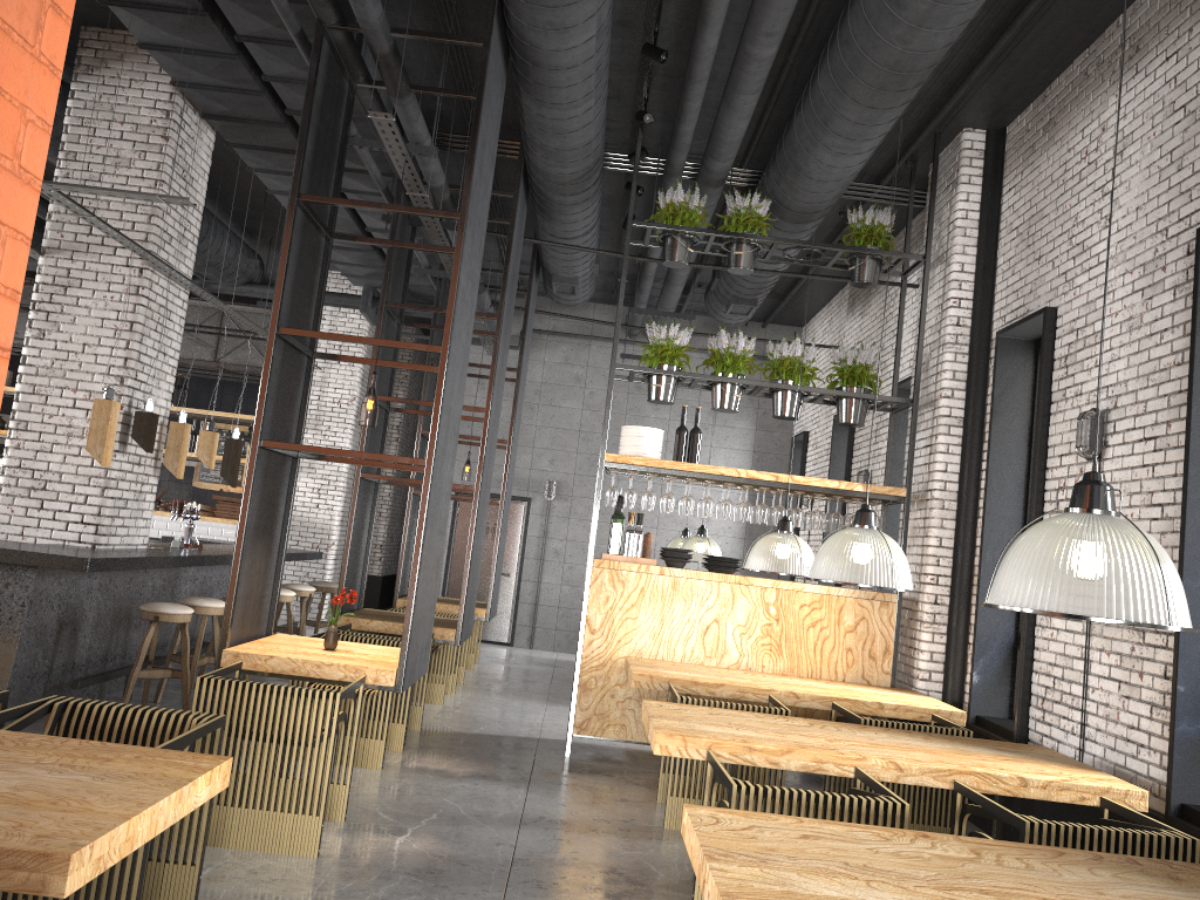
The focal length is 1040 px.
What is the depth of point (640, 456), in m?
8.030
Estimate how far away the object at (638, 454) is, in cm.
805.0
